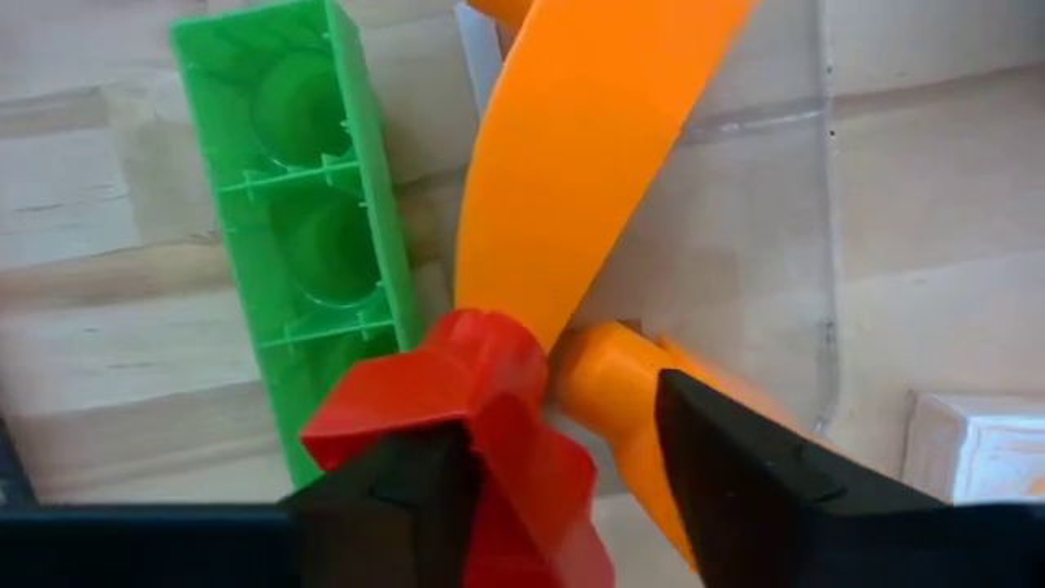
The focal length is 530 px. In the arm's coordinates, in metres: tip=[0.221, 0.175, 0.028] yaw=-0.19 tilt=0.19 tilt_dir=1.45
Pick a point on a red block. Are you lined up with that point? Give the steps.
Red block: at (475, 432)
Spot straight below the gripper: (570, 368)
Gap right in the image ≈ -0.017 m
Gap up in the image ≈ 0.005 m (as if seen from straight overhead; perspective puts the point's pixel below the landing spot)
Image right, in the arm's axes = (cos(yaw), sin(yaw)) = (cos(-0.19), sin(-0.19)) = (0.982, -0.189)
Image up, in the arm's axes = (-sin(yaw), cos(yaw)) = (0.189, 0.982)
Move = gap right * image right + gap up * image up = -0.017 * (0.982, -0.189) + 0.005 * (0.189, 0.982) = (-0.016, 0.008) m
Goal = tip + move = (0.221, 0.175) + (-0.016, 0.008) = (0.205, 0.183) m
Length of the move = sqrt((-0.016)^2 + 0.008^2) = 0.018 m
Lined up (within 0.02 m)? 0.018 < 0.02, so yes
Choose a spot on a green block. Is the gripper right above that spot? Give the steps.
Green block: at (312, 245)
Spot straight below the gripper: (570, 368)
Gap right in the image ≈ -0.059 m
Gap up in the image ≈ 0.029 m
Image right, in the arm's axes = (cos(yaw), sin(yaw)) = (cos(-0.19), sin(-0.19)) = (0.982, -0.189)
Image up, in the arm's axes = (-sin(yaw), cos(yaw)) = (0.189, 0.982)
Move = gap right * image right + gap up * image up = -0.059 * (0.982, -0.189) + 0.029 * (0.189, 0.982) = (-0.052, 0.040) m
Goal = tip + move = (0.221, 0.175) + (-0.052, 0.040) = (0.169, 0.215) m
Length of the move = sqrt((-0.052)^2 + 0.040^2) = 0.066 m
Lined up (within 0.02 m)? 0.066 >= 0.02, so no
